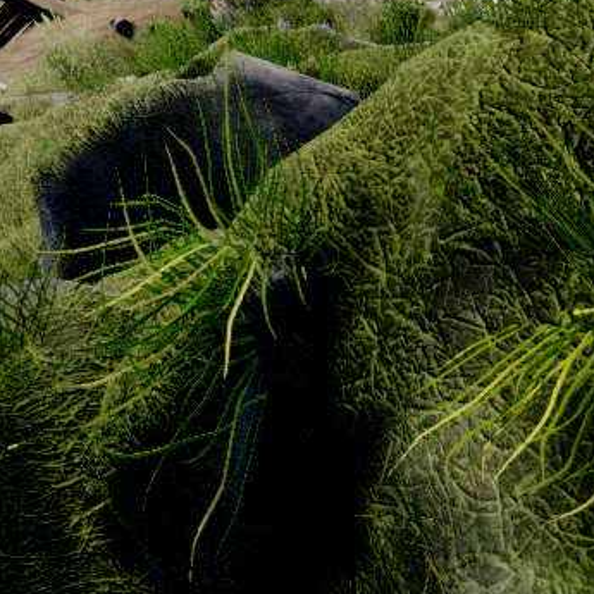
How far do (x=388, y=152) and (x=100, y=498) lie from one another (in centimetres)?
162

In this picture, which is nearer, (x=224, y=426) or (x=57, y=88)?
(x=224, y=426)

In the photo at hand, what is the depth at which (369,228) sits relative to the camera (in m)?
2.01

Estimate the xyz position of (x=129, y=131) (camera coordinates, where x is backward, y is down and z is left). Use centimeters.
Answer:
(-418, -127, 125)

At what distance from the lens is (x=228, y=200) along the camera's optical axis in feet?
14.0

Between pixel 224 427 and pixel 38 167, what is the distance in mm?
3055

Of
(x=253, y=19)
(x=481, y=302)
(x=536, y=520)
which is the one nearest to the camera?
(x=536, y=520)

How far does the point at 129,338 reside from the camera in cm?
258

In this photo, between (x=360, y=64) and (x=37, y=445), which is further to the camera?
(x=360, y=64)

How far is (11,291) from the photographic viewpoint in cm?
289

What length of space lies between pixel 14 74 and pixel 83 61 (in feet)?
4.52

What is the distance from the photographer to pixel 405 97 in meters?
1.93

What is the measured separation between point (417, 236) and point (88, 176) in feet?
9.99

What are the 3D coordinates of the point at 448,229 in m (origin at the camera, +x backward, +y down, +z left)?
(-1.68, -0.22, -0.48)

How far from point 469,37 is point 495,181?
62 centimetres

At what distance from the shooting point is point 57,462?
2353 mm

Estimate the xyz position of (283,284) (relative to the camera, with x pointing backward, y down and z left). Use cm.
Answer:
(-203, -6, 4)

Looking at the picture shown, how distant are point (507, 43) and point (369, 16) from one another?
28.9 feet

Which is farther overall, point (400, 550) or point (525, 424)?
point (400, 550)

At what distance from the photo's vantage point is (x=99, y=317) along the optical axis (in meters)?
2.67

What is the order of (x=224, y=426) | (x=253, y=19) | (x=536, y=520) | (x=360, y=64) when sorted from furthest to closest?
(x=253, y=19)
(x=360, y=64)
(x=224, y=426)
(x=536, y=520)

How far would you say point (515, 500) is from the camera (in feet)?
4.66

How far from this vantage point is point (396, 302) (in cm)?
187
